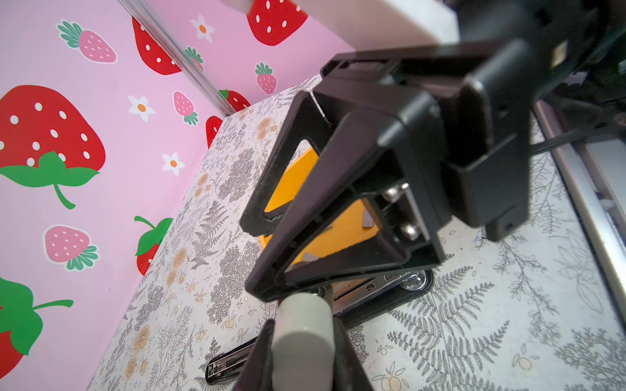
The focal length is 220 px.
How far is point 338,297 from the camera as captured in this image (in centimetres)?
23.6

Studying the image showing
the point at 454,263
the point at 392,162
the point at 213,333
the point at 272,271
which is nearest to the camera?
the point at 392,162

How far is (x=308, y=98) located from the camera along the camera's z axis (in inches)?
4.28

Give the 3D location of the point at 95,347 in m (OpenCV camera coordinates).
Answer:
(-0.443, 0.282, 0.461)

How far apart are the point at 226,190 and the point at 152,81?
38.6cm

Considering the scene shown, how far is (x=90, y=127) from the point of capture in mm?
491

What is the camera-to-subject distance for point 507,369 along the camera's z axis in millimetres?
171

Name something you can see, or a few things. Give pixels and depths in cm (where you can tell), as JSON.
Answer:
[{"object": "staples", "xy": [367, 218]}, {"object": "stapler", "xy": [383, 288], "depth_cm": 21.5}]

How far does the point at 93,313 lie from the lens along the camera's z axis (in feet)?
1.528

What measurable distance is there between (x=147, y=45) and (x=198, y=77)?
13.7 centimetres

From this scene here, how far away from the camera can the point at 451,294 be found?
211 millimetres

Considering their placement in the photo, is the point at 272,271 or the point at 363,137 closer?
the point at 363,137

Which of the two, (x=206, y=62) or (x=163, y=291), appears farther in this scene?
(x=206, y=62)

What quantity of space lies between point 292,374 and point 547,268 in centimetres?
24.1

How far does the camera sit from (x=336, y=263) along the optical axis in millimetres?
97

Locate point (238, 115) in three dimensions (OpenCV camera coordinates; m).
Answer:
(-0.214, -0.269, 0.709)

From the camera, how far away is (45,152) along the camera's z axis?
0.431 metres

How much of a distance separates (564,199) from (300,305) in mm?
276
